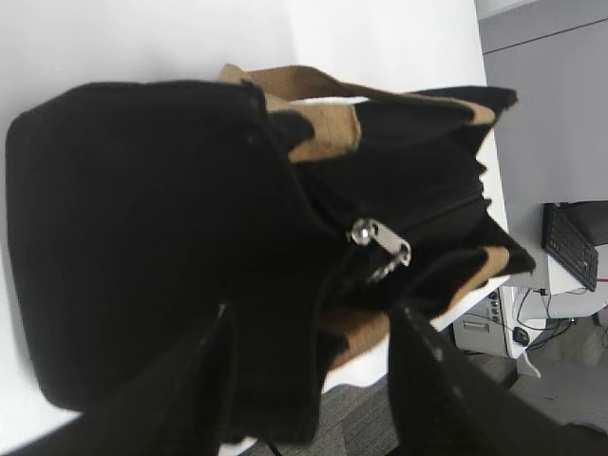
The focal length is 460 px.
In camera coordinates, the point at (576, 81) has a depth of 34.1 in.
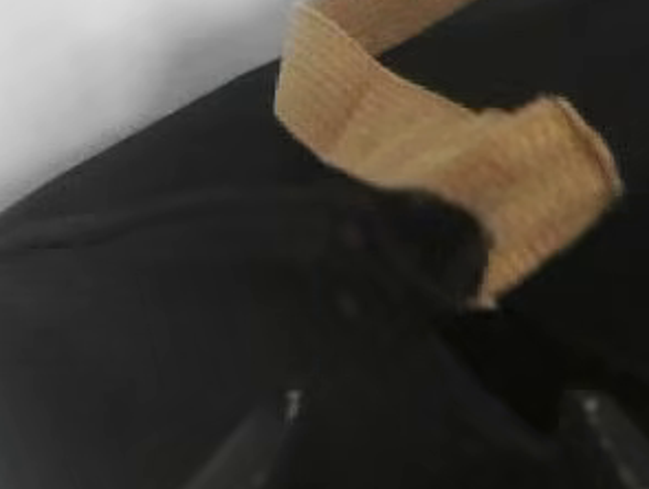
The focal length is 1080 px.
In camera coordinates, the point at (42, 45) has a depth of 10.3 in.
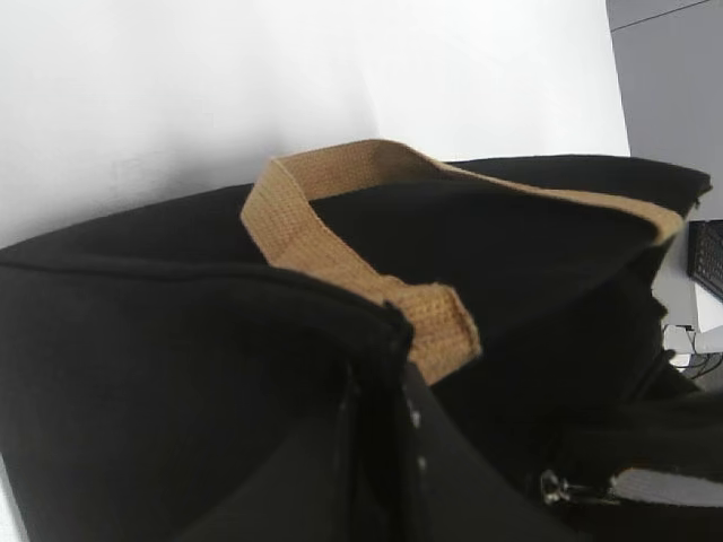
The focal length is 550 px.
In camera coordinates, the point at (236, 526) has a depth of 2.4 in.
